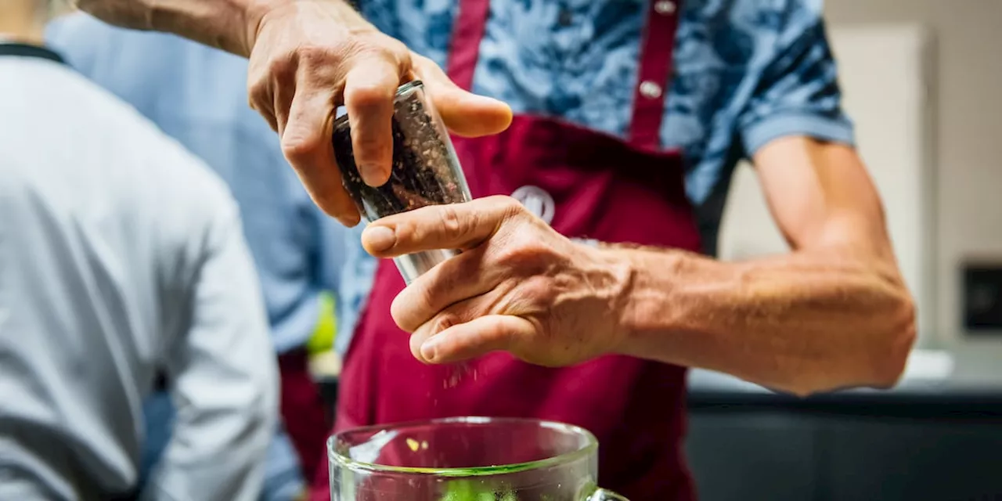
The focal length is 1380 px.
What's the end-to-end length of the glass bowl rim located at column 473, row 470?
17.0 cm

